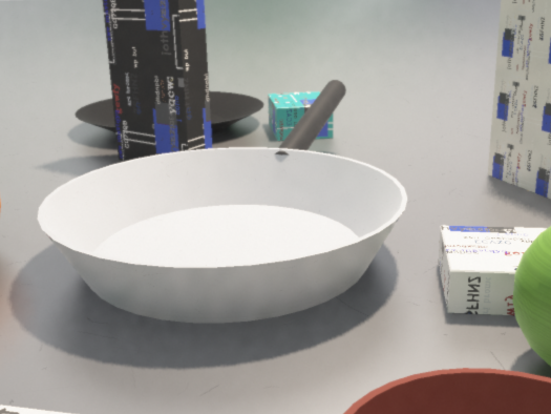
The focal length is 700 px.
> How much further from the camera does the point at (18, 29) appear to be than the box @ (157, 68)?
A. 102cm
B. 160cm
B.
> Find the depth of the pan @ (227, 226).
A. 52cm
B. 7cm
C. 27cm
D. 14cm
A.
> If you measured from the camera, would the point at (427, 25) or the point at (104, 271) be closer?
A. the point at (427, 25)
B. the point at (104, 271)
B.
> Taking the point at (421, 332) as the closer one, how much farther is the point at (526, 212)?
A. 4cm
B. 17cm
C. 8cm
B.
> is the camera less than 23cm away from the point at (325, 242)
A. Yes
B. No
B.
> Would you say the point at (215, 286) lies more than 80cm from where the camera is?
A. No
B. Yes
A.
